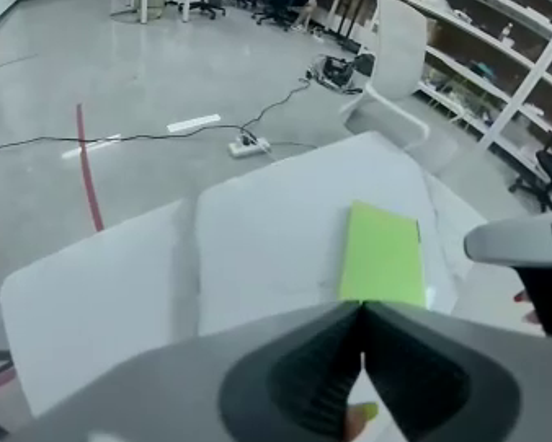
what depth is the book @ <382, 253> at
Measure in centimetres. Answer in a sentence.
In camera coordinates, the book @ <382, 253> has a depth of 42.6 cm.
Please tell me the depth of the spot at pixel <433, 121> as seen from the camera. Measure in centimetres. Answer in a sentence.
Relative to the camera, the spot at pixel <433, 121> sits at a depth of 199.8 cm.
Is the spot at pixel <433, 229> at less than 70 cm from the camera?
yes
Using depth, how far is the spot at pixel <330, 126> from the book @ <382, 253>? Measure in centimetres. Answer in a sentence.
In the real scene, the spot at pixel <330, 126> and the book @ <382, 253> are separated by 128.9 cm, point to point.
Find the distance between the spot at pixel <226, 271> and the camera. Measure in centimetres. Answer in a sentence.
In camera coordinates, the spot at pixel <226, 271> has a depth of 40.9 cm.
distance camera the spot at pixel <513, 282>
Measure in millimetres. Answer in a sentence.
The z-distance from the camera to the spot at pixel <513, 282> is 1020 mm.
